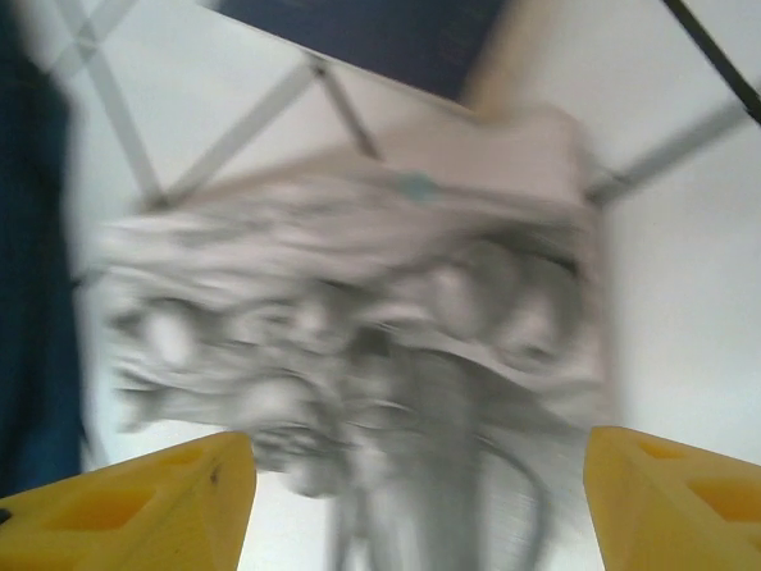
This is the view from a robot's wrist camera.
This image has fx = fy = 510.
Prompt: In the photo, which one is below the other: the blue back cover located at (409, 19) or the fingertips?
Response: The fingertips

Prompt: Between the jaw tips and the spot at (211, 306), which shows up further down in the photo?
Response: The jaw tips

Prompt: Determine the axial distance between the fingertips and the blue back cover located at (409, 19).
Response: 11.0cm

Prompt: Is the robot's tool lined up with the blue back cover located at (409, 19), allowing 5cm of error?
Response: No

